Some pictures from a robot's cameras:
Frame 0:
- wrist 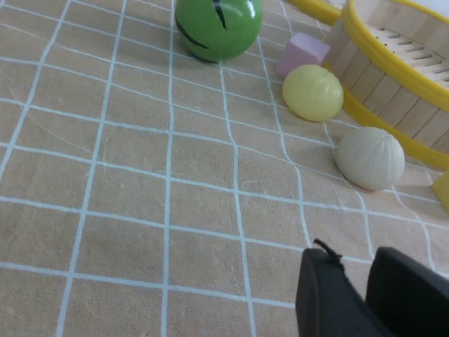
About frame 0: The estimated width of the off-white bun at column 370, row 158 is 54 mm.
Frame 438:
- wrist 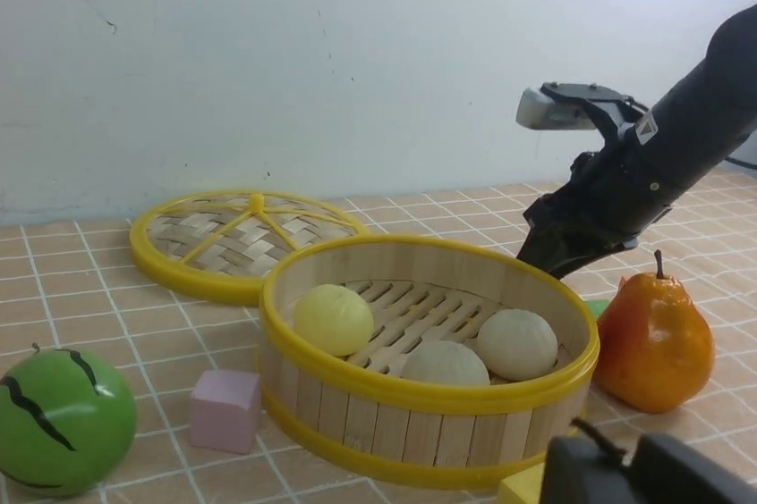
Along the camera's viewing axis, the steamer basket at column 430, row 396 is 440 mm out.
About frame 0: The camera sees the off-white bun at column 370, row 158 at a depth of 326 mm.
